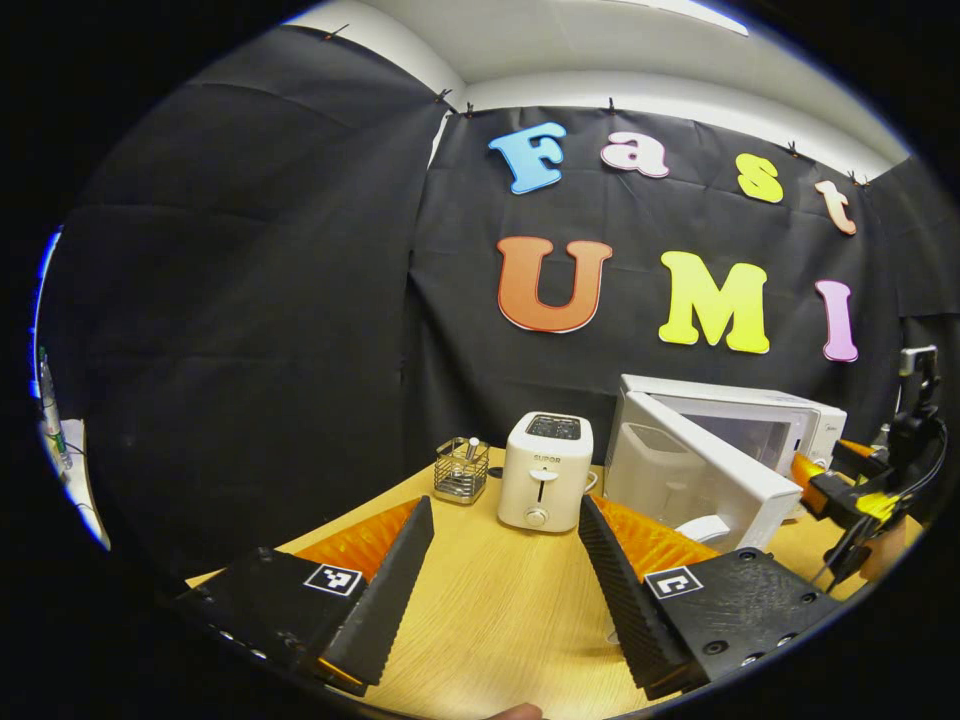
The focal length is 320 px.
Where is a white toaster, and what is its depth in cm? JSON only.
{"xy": [550, 438], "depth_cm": 43.7}
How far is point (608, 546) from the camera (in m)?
0.10
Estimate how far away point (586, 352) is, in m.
0.82
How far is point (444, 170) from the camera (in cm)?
84.8
